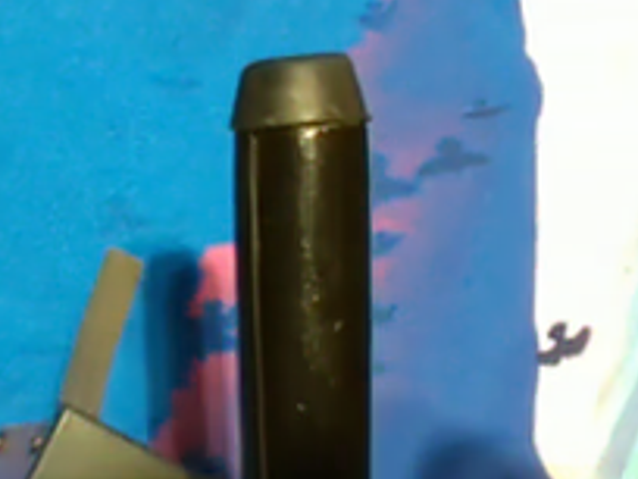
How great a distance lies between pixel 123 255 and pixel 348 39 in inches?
3.61

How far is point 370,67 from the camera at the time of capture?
0.371 metres

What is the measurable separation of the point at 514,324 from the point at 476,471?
0.129ft

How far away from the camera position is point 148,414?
33.5cm

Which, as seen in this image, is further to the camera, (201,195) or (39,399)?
(201,195)

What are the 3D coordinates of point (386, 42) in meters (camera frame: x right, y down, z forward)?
(0.016, -0.050, 0.373)

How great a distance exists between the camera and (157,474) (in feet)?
0.843

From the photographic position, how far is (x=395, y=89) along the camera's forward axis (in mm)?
373

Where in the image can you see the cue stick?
(301,370)

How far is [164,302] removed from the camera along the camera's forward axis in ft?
1.115

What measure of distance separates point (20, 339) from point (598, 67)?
6.81 inches

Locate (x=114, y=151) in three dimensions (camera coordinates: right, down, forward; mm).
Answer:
(-49, -21, 340)

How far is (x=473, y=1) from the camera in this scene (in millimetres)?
385

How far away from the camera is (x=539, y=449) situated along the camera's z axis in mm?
375

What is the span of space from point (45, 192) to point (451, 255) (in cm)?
10.7

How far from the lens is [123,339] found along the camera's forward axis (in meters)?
0.335
